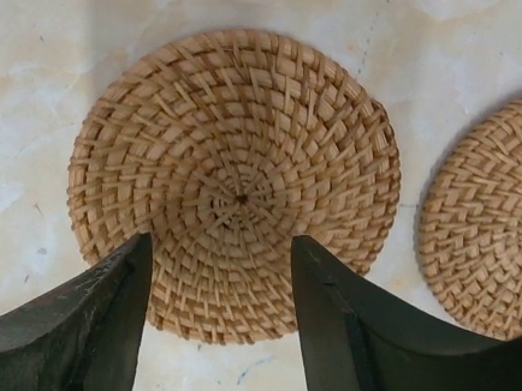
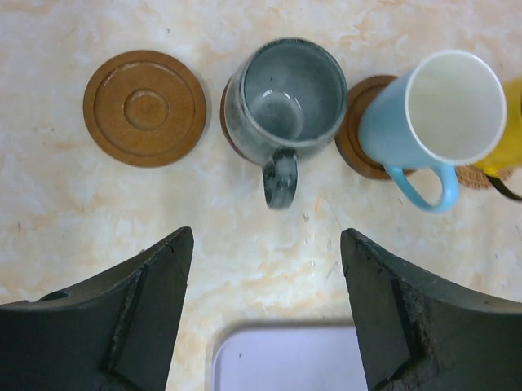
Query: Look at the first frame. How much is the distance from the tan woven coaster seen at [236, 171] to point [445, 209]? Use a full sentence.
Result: The distance from the tan woven coaster seen at [236, 171] to point [445, 209] is 7.3 cm.
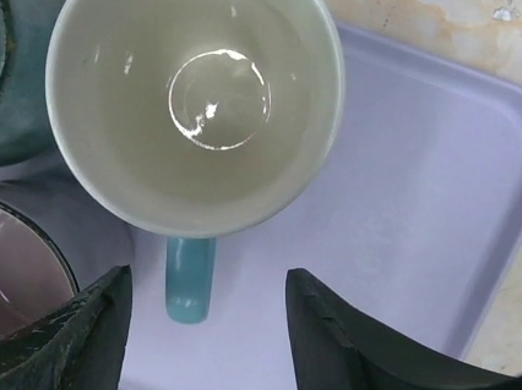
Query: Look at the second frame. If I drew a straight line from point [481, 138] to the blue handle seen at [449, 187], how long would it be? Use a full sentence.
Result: A string stretched from point [481, 138] to the blue handle seen at [449, 187] would measure 4.6 cm.
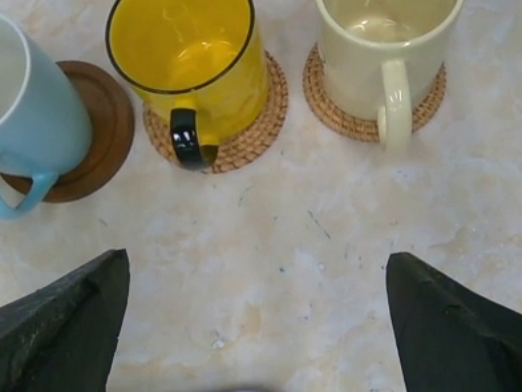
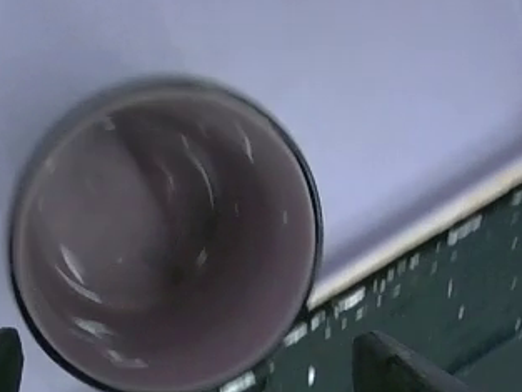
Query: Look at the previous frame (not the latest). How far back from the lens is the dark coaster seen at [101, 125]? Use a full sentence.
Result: As far as I can tell, the dark coaster seen at [101, 125] is 38.2 cm from the camera.
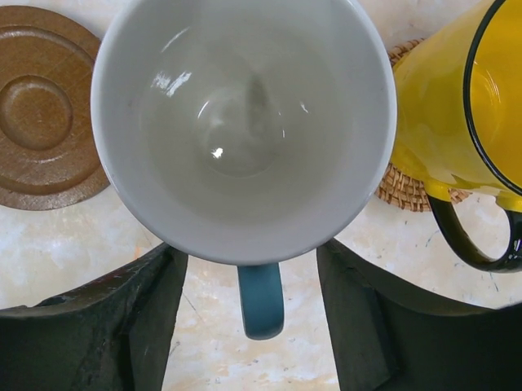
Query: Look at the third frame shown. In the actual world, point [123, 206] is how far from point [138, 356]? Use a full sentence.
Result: The segment joining point [123, 206] and point [138, 356] has a length of 14.4 cm.
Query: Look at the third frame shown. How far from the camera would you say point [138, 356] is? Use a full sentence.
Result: Seen from the camera, point [138, 356] lies at a depth of 24.8 cm.
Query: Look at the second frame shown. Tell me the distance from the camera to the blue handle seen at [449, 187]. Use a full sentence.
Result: Relative to the camera, the blue handle seen at [449, 187] sits at a depth of 23.0 cm.
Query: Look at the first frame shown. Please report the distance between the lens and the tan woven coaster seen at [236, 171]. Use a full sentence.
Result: The camera sees the tan woven coaster seen at [236, 171] at a depth of 14.9 cm.
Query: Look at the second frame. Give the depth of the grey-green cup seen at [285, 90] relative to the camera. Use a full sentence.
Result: The camera sees the grey-green cup seen at [285, 90] at a depth of 30.6 cm.
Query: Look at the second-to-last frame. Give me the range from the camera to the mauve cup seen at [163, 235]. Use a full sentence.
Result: Measured from the camera, the mauve cup seen at [163, 235] is 25.2 cm away.
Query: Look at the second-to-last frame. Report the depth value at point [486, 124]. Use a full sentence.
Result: Point [486, 124] lies at roughly 30.9 cm from the camera.
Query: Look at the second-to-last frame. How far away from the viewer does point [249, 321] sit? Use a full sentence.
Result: From the lens, point [249, 321] is about 20.2 cm away.
